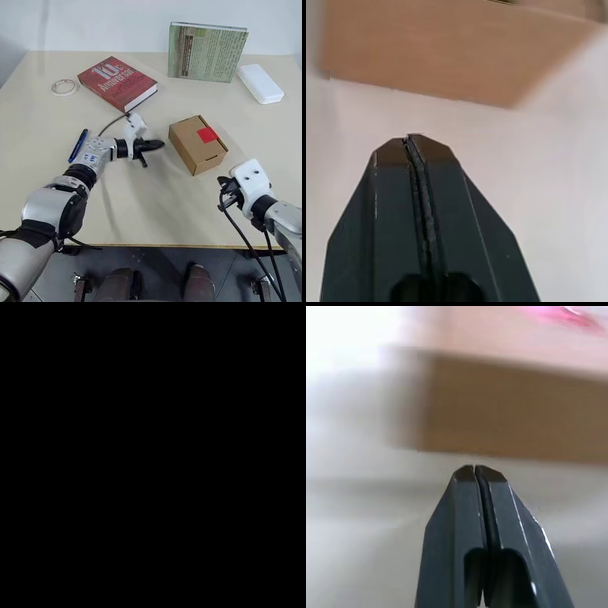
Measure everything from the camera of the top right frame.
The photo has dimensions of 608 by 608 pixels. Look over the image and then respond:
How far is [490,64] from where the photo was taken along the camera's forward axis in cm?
15.7

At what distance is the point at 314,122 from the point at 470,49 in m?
0.07

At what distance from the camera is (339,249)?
6.1 centimetres

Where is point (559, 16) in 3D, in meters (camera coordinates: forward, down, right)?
(0.136, -0.046, 0.034)

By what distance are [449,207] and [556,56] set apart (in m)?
0.11

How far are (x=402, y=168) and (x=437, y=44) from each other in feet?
0.27

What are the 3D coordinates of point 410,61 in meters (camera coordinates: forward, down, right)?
(0.153, -0.036, -0.018)

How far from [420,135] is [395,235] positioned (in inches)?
1.24

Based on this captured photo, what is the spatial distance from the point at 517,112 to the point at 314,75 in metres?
0.09

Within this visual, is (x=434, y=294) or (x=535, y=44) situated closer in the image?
(x=434, y=294)

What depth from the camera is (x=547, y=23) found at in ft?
0.46

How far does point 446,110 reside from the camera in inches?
6.92

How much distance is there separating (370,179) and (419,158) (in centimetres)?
1.1

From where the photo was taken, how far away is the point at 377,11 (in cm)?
12.8

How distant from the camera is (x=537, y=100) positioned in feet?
0.64

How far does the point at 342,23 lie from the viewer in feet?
0.43

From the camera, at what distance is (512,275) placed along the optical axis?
62mm

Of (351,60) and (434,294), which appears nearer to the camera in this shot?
(434,294)

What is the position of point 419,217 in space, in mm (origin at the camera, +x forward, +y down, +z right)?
(65, 11, -6)

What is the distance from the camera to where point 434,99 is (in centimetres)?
17.6
